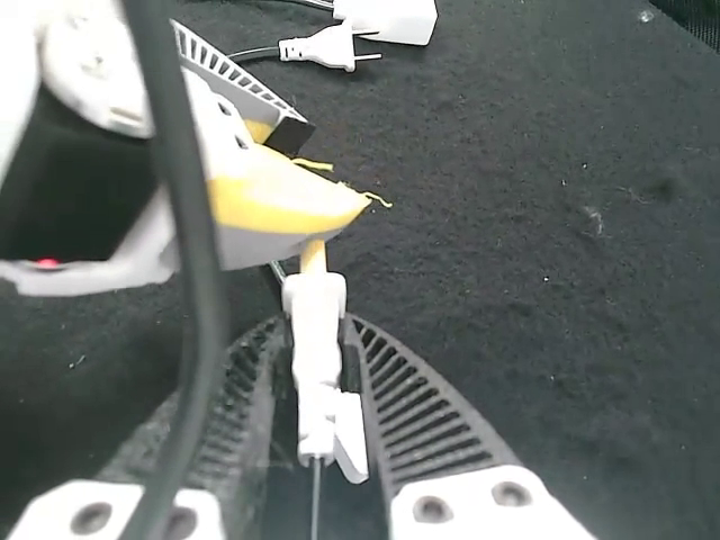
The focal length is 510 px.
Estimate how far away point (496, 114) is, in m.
0.279
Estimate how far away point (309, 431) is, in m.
0.110
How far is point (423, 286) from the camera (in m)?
0.216
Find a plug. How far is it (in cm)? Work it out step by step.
Location: (331, 47)
Opposite edges: (322, 30), (334, 68)
Apparent span = √((334 - 322)² + (68 - 30)²) = 40 px
True span ≈ 2.0 cm
Depth = focal length · true span / apparent span = 510 · 2.0 / 40 = 25.5 cm
